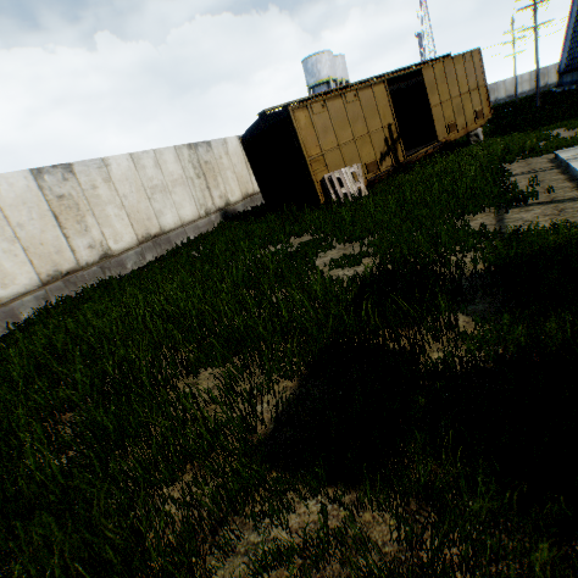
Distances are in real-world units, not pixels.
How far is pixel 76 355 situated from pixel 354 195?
10232 mm

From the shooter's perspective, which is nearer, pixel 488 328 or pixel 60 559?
pixel 60 559

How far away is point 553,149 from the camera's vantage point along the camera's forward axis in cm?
1247

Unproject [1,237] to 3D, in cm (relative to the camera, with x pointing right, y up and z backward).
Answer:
(-720, 129, -1000)

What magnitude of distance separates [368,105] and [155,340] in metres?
12.9

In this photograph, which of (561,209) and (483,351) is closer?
(483,351)

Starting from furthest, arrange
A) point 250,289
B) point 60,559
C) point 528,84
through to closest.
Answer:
point 528,84 → point 250,289 → point 60,559

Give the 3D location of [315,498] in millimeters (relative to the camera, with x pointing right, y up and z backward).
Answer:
(193, -1496, -2712)

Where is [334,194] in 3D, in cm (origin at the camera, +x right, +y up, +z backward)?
(161, 325, -1366)

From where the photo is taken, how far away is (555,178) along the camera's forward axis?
942 centimetres

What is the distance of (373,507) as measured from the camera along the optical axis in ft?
8.23

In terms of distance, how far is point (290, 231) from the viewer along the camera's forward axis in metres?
11.7

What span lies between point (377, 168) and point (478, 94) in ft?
28.8

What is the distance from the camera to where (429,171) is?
14.1 m

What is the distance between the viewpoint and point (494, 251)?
18.1 feet

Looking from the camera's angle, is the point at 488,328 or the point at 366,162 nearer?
the point at 488,328

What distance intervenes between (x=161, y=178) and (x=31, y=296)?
6.71 meters

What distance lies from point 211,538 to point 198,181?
1595 centimetres

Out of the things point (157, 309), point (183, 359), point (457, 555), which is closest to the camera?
point (457, 555)

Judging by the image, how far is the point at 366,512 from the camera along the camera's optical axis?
249cm

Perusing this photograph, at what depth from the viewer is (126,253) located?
13.2 m

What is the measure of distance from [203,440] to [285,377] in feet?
4.18

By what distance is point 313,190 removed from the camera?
13715 millimetres
